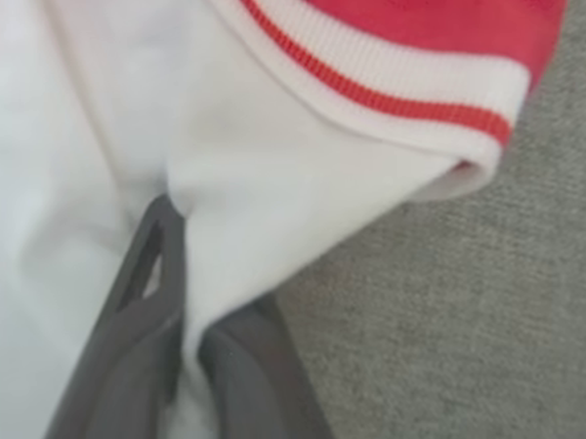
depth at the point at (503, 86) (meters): 0.096
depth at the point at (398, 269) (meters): 0.110
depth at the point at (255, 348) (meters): 0.074
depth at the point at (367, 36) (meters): 0.096
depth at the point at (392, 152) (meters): 0.092
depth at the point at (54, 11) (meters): 0.094
